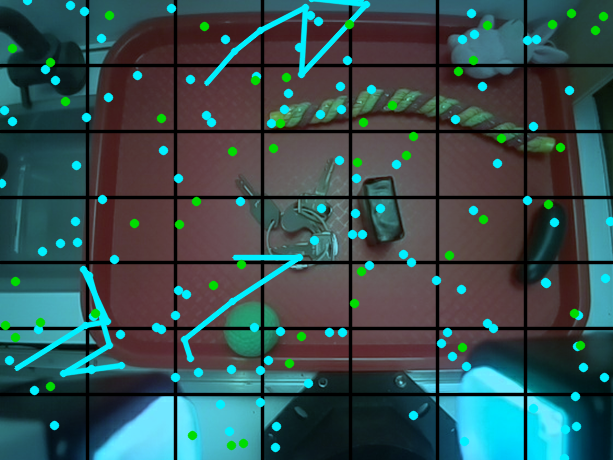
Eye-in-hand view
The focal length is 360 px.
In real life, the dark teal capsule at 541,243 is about 7 cm long.
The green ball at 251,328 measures 4 cm across.
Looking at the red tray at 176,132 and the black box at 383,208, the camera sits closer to the black box.
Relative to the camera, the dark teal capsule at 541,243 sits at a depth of 28 cm.
